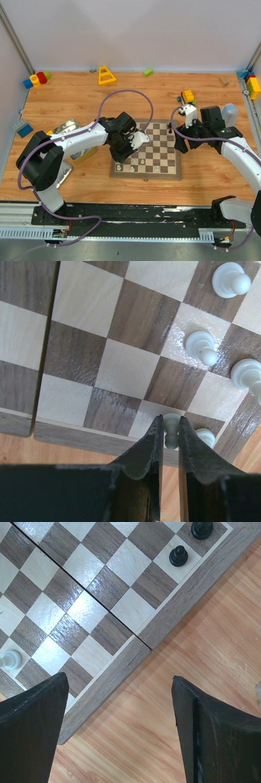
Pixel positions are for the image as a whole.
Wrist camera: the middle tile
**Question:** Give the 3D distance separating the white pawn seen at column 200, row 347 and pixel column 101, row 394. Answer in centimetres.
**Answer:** about 6.5 cm

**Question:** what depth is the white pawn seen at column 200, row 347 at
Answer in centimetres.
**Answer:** about 11.9 cm

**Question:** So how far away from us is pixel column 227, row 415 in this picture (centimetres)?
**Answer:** about 15.1 cm

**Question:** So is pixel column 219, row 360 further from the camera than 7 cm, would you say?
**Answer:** yes

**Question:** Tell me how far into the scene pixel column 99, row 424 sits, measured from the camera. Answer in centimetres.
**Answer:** about 15.6 cm

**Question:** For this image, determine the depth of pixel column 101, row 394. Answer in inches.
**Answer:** about 5.7 in

